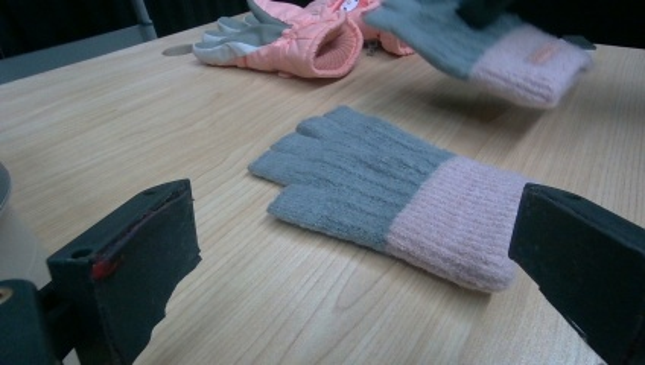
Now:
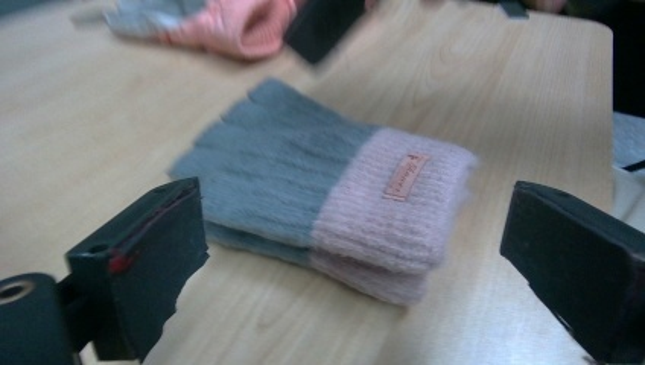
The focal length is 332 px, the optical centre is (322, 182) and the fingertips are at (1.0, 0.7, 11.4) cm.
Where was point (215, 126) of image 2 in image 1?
[289, 135]
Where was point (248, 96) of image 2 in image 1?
[322, 114]
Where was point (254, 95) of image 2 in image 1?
[327, 114]
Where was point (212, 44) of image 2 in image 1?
[285, 67]
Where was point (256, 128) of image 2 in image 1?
[328, 138]
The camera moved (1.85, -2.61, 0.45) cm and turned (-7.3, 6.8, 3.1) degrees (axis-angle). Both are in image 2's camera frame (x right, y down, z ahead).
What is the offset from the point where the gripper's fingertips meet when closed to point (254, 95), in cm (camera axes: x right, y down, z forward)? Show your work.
Match in image 1: (327, 114)
Lens distortion: small
Without the rotation = (327, 114) rotated by (7.3, -6.8, -3.1) degrees = (282, 69)
Parallax in x = 282 - 254 = 28 px
Pixels from centre = 282 - 322 = -40 px
Depth = (focal length · move right - pixels from centre · move ahead) / parallax = (332 · 1.85 - (-40) · 0.45) / 28 = (614.2 - (-18)) / 28 = 632.2 / 28 = 22.6 cm
Right of the camera = (x - centre x) · depth / focal length = (254 - 322) · 22.6 / 332 = -4.6 cm
Down from the camera = (y - centre y) · depth / focal length = (95 - 182) · 22.6 / 332 = -5.9 cm
From the fingertips = (right, down, depth) - fingertips = (-4.6, -5.9, 22.6) - (1.0, 0.7, 11.4) = (-5.6, -6.6, 11.2) cm
Between the fingers? no
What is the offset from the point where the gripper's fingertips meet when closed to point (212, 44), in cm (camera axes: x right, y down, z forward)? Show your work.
Match in image 1: (285, 67)
Lens distortion: small
Without the rotation = (285, 67) rotated by (7.3, -6.8, -3.1) degrees = (233, 17)
Parallax in y = 17 - 44 = -27 px
Pixels from centre = 17 - 182 = -165 px
Depth = (focal length · move down - pixels from centre · move ahead) / parallax = (332 · (-2.61) - (-165) · 0.45) / (-27) = (-866.52 - (-74.25)) / (-27) = -792.27 / (-27) = 29.3 cm
Right of the camera ≈ -9.9 cm
Down from the camera ≈ -12.4 cm
From the fingertips = (right, down, depth) - fingertips = (-9.9, -12.4, 29.3) - (1.0, 0.7, 11.4) = (-10.9, -13.1, 17.9) cm
Between the fingers? no
